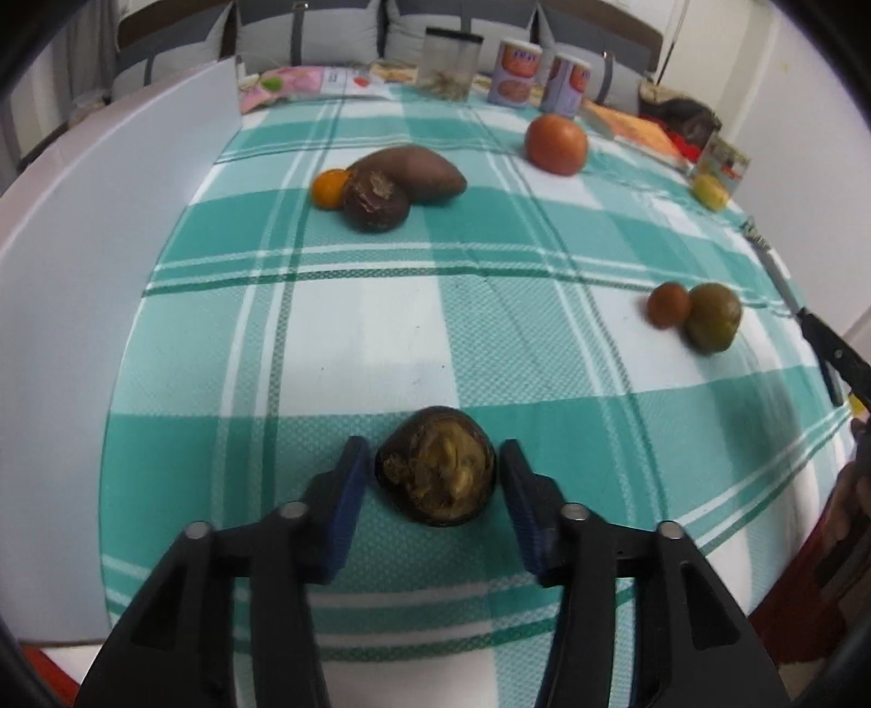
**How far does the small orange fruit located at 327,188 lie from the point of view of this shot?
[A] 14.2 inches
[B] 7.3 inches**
B

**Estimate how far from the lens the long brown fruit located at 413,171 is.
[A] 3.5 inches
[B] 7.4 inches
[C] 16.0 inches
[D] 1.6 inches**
B

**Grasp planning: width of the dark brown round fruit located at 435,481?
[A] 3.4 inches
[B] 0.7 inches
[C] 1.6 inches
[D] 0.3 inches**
C

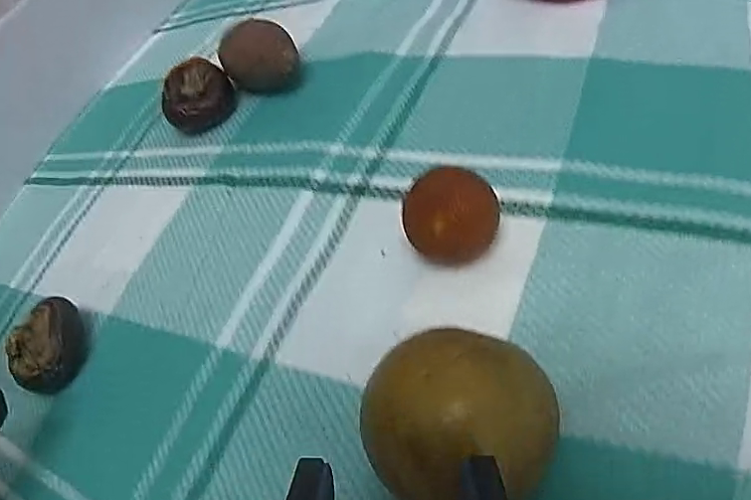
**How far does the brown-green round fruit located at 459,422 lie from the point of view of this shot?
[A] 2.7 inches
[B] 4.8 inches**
B

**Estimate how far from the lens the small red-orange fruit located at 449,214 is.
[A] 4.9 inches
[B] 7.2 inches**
B

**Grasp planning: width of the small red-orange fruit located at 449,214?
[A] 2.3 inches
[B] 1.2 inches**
B

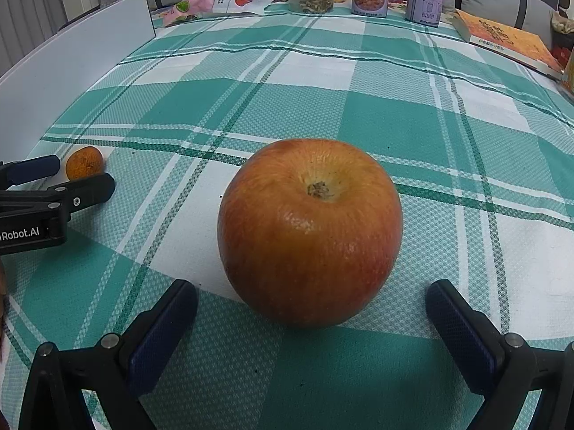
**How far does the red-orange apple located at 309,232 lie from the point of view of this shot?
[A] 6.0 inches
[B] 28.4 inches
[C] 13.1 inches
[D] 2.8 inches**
D

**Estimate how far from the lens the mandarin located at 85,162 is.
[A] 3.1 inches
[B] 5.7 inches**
B

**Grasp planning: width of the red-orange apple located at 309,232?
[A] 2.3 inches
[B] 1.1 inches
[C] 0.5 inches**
A

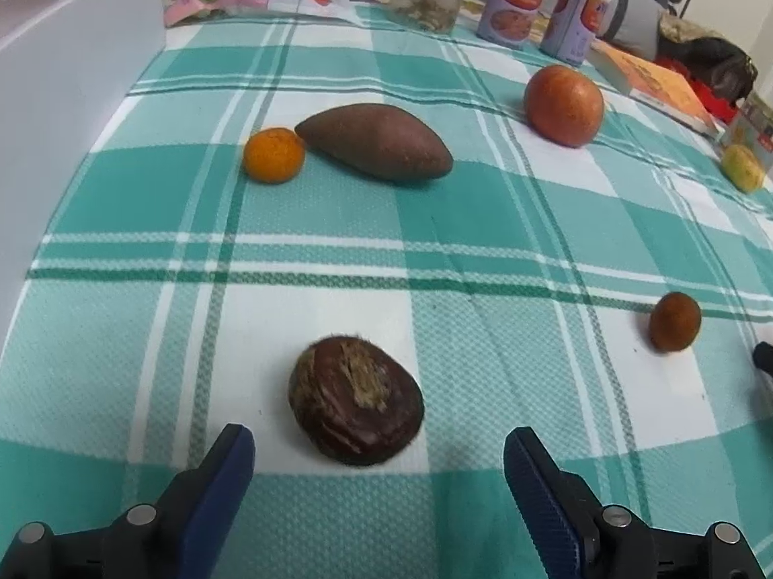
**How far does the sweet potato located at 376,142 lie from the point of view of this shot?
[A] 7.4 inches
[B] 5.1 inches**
A

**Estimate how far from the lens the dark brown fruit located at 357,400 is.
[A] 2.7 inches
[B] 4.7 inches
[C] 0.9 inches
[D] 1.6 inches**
B

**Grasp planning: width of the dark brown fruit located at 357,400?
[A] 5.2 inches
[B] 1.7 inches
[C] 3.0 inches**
B

